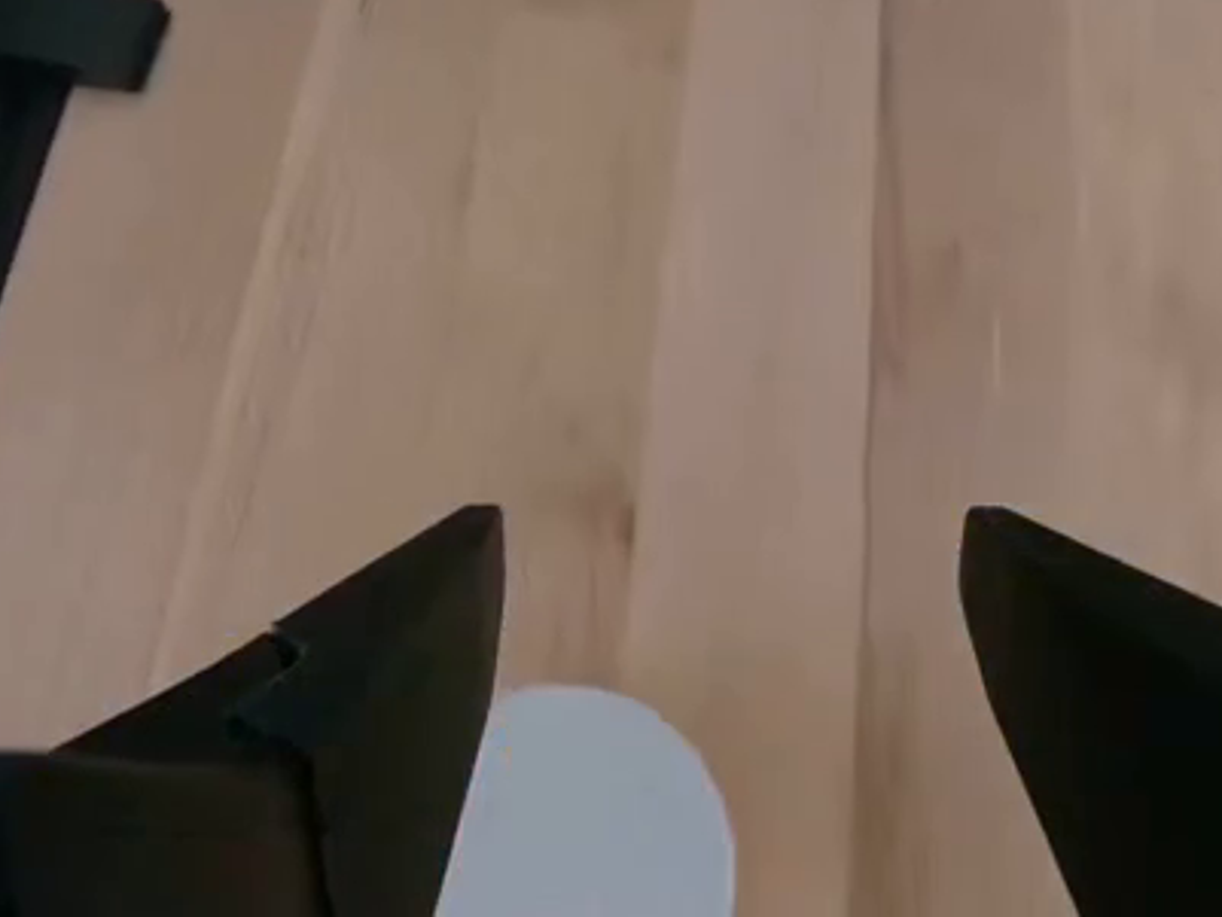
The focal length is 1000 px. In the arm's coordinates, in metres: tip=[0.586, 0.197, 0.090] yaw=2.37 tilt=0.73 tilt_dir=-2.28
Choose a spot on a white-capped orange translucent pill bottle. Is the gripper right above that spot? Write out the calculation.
White-capped orange translucent pill bottle: pixel (583, 802)
Going straight down, the gripper lands at: (729, 641)
Error right in the image ≈ -0.020 m
Error up in the image ≈ -0.028 m
Image right, in the arm's axes = (cos(yaw), sin(yaw)) = (cos(2.37), sin(2.37)) = (-0.717, 0.697)
Image up, in the arm's axes = (-sin(yaw), cos(yaw)) = (-0.697, -0.717)
Move = error right × image right + error up × image up = -0.020 × (-0.717, 0.697) + (-0.028) × (-0.697, -0.717) = (0.034, 0.006) m
New position = tip + move = (0.586, 0.197) + (0.034, 0.006) = (0.620, 0.203) m
Length of the move = √(0.034² + 0.006²) = 0.035 m
Lined up (within 0.02 m)? 0.035 ≥ 0.02, so no
